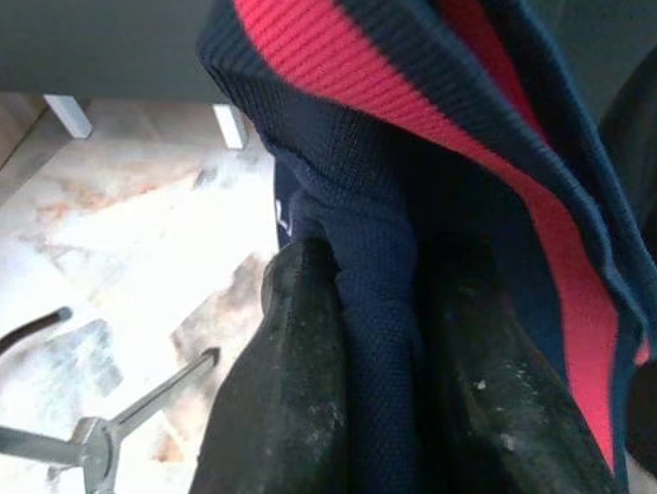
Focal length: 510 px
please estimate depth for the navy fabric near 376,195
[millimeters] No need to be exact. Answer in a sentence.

The range from the camera to the navy fabric near 376,195 is 74 millimeters.

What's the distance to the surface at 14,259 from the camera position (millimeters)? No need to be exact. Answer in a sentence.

In this image, the depth of the surface at 14,259 is roughly 1006 millimeters.

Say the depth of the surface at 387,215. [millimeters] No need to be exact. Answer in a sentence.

The distance from the camera to the surface at 387,215 is 74 millimeters.

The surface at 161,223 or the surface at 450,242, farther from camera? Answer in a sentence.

From the camera's viewpoint, the farther of the surface at 161,223 and the surface at 450,242 is the surface at 161,223.

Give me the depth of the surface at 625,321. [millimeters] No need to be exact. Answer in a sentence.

The surface at 625,321 appears at a camera distance of 94 millimeters.

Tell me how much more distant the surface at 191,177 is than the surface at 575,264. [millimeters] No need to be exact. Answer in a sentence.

Compared with the surface at 575,264, the surface at 191,177 is farther from the lens by 984 millimeters.

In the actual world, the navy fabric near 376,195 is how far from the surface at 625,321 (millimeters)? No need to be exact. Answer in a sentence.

In the real scene, the navy fabric near 376,195 and the surface at 625,321 are separated by 57 millimeters, point to point.

